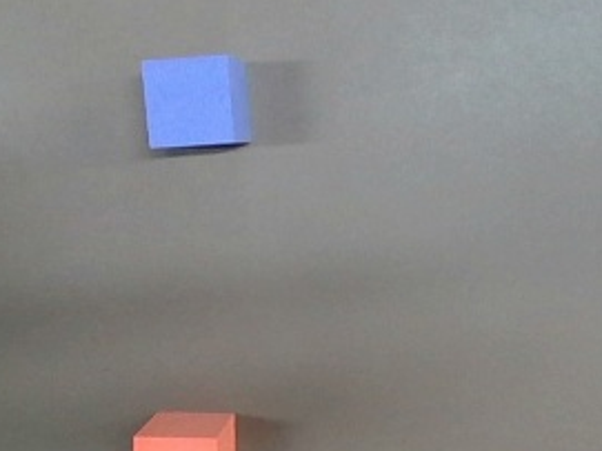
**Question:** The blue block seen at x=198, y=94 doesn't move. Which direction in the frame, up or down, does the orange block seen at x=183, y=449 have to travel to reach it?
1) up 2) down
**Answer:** 1)

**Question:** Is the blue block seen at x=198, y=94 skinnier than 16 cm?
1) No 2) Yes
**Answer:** 2)

